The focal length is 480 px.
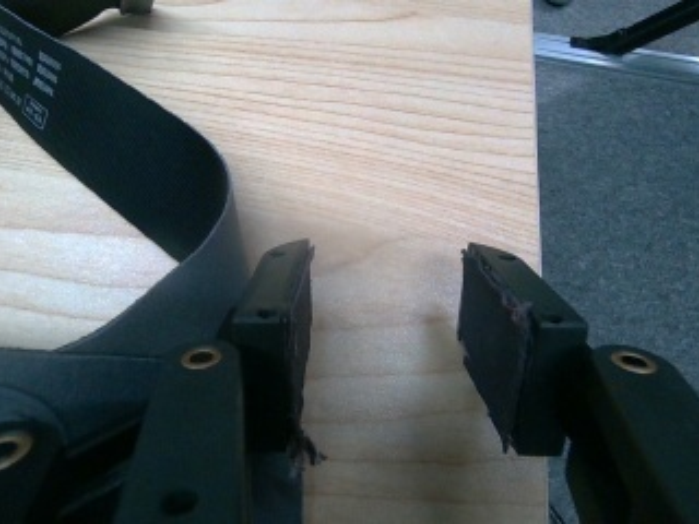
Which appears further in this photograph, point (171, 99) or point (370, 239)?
point (171, 99)

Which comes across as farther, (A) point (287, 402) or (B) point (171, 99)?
(B) point (171, 99)

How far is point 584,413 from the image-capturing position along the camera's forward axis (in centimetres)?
6.7

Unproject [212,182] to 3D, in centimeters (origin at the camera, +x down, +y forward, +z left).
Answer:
(-1.8, 10.4, 3.0)

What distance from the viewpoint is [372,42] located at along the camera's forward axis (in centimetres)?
16.4

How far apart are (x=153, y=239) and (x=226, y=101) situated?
0.171ft

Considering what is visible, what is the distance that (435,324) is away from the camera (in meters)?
0.11

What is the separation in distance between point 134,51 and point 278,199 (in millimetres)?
80

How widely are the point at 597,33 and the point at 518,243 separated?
1.30 m

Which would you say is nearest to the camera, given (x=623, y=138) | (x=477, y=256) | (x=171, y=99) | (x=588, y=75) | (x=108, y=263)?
(x=477, y=256)

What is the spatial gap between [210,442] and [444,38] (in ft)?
0.52

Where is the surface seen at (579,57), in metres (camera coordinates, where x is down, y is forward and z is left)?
(-0.478, 1.113, -0.538)

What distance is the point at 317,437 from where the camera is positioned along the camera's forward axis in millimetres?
100

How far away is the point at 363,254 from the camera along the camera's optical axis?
0.403 ft

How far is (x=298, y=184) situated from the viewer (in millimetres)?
133

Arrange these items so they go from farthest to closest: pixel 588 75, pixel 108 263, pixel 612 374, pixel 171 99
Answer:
pixel 588 75, pixel 171 99, pixel 108 263, pixel 612 374

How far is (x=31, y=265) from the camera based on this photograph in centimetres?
11.7

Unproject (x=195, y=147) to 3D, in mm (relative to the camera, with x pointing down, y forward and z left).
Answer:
(-25, 104, 34)

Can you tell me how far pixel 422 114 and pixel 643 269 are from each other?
2.774ft

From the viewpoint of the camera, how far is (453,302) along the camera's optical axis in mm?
117

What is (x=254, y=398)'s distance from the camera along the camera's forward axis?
0.07 m

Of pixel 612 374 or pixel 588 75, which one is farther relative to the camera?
pixel 588 75
